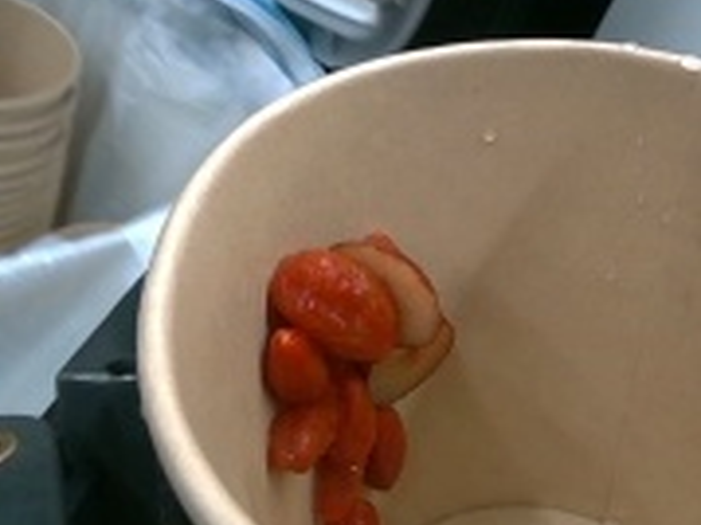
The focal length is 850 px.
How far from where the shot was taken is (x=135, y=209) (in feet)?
1.124

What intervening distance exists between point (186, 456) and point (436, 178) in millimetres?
58

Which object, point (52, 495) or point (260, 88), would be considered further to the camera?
point (260, 88)

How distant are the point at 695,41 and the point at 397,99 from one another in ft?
5.456

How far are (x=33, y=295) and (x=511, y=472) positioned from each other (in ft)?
0.378

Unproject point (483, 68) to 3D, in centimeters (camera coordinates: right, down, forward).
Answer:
(1.6, -2.3, 10.1)

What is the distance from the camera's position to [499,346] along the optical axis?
13.6 centimetres

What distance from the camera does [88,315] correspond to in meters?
0.213

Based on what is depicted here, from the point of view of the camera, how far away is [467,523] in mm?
158

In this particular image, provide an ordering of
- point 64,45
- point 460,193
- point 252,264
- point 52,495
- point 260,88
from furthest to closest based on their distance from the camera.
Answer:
point 64,45, point 260,88, point 460,193, point 252,264, point 52,495

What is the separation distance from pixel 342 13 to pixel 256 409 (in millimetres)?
204

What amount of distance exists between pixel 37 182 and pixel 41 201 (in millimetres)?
11

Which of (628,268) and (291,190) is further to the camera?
(628,268)

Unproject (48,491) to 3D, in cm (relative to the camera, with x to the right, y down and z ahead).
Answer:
(-2.2, 1.7, 6.5)

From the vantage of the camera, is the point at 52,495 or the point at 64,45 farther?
the point at 64,45

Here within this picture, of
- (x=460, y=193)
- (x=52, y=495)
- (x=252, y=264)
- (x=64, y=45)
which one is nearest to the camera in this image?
(x=52, y=495)

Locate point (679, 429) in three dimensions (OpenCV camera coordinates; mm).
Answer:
(50, 25, 125)

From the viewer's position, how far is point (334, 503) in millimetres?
103

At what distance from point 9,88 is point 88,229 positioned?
0.062 meters

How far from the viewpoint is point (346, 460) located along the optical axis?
102 mm

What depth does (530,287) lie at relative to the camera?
127mm

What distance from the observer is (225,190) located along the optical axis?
85 millimetres

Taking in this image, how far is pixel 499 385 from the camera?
141 millimetres
